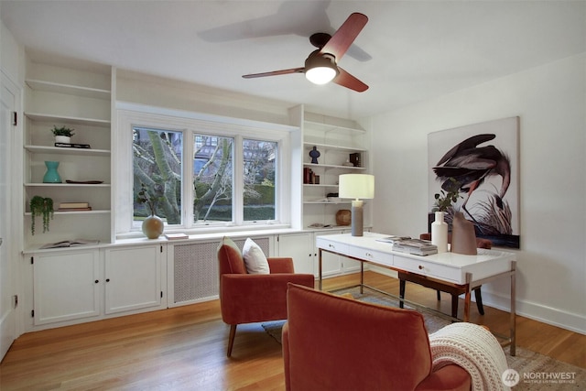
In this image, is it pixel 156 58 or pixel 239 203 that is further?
pixel 239 203

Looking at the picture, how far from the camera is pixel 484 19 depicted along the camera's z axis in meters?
2.13

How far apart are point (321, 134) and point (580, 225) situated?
3312mm

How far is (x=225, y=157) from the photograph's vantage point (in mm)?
4102

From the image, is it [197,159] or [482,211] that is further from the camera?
[197,159]

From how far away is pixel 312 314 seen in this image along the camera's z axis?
1184 mm

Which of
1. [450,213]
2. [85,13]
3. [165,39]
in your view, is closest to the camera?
[85,13]

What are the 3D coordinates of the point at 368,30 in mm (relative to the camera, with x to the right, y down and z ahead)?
(593, -1294, 2273)

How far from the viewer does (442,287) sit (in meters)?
2.71

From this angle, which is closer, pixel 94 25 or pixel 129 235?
pixel 94 25

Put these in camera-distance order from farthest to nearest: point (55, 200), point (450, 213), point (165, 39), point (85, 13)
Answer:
1. point (450, 213)
2. point (55, 200)
3. point (165, 39)
4. point (85, 13)

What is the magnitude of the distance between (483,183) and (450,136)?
2.36 ft

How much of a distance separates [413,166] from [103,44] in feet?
12.6

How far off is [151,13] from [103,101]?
155 cm

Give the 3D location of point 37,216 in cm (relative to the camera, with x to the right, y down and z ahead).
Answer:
(-250, 21, 283)

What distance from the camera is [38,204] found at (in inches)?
105

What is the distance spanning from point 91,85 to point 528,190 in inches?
186

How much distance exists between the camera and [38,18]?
2.11 meters

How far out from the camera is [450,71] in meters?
3.05

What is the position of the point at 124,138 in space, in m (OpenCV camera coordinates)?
(-1.97, -0.66, 3.38)

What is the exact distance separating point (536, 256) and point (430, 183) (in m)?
1.37

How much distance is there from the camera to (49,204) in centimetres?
272

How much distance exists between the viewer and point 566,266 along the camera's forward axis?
2748mm
